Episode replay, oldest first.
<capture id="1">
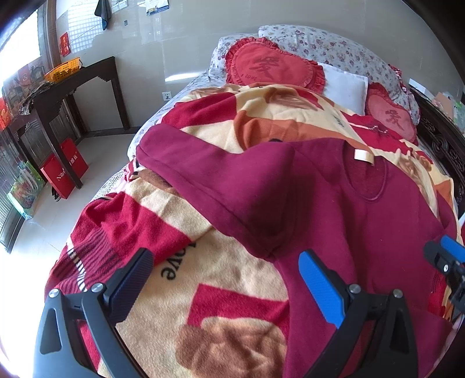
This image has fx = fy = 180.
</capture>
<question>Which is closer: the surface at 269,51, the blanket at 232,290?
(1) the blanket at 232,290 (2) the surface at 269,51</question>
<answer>1</answer>
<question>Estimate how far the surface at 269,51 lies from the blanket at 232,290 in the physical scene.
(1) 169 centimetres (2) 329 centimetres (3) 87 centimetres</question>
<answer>3</answer>
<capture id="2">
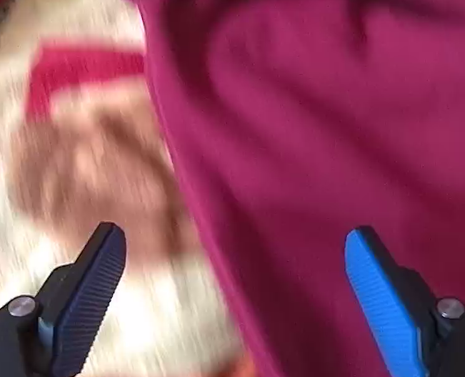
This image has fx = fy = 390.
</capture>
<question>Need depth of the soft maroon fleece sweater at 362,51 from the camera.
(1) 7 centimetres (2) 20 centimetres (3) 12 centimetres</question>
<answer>2</answer>
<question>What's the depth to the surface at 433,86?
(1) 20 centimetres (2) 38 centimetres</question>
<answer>1</answer>
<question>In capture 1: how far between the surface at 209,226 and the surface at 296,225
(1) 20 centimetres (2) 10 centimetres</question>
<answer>2</answer>
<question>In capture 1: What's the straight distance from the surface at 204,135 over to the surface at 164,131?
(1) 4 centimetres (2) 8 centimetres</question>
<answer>2</answer>
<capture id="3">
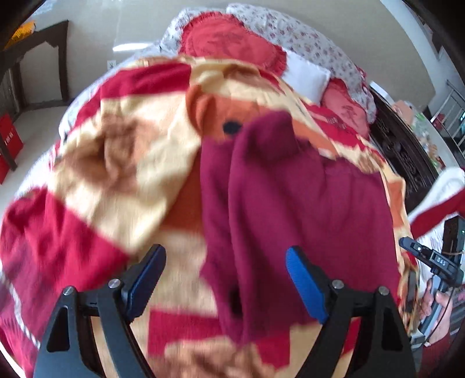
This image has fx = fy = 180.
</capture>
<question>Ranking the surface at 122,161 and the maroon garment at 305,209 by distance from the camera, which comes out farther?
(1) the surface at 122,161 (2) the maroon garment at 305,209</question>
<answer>2</answer>
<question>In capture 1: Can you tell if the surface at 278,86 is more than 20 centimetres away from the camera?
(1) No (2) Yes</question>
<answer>2</answer>
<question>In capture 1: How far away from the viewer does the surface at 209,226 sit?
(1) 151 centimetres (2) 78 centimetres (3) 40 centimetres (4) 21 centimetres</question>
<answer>4</answer>
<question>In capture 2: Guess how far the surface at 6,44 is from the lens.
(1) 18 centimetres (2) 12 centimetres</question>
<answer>1</answer>
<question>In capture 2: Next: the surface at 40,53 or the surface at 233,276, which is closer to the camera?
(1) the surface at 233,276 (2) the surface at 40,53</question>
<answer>1</answer>
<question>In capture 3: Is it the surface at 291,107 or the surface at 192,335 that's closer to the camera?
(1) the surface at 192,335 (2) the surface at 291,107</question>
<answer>1</answer>
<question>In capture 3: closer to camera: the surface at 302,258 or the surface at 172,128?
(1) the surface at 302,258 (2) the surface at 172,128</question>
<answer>1</answer>
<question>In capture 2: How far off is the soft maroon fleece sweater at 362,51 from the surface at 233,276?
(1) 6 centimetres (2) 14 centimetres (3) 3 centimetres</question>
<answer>2</answer>
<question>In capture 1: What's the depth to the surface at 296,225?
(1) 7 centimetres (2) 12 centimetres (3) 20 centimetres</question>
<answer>3</answer>
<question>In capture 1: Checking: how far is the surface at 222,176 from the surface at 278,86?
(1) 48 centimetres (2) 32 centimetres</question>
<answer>2</answer>
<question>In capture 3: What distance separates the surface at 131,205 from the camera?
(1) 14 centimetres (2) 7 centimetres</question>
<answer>1</answer>
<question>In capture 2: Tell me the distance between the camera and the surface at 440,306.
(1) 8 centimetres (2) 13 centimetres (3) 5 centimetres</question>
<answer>1</answer>
